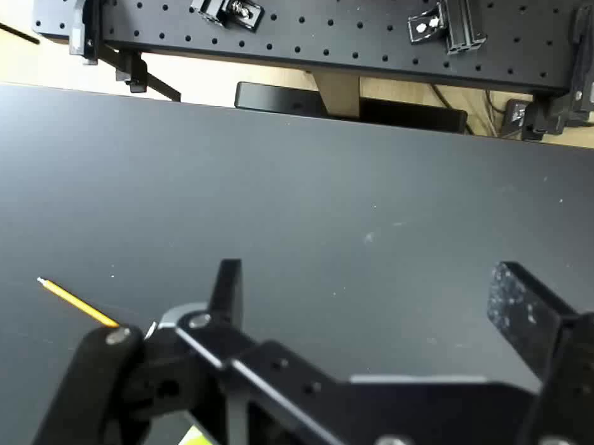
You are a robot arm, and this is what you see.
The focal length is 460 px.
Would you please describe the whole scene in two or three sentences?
A dark, mostly bare work surface fills much of the view, with a thin yellow object resting on its left side and part of a black gripper in the foreground. Along the top is a black board dotted with holes, with some black fixtures attached to it. Beyond the edge of the work surface, a light wood-toned floor and some dark cables can be seen.
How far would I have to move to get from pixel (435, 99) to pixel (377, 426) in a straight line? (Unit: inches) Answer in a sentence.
Taking depth into account, pixel (435, 99) and pixel (377, 426) are 50.1 in apart.
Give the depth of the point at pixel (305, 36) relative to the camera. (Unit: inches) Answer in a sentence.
In this image, the depth of the point at pixel (305, 36) is roughly 19.3 in.
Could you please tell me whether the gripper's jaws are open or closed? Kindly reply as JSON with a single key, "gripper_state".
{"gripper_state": "open"}
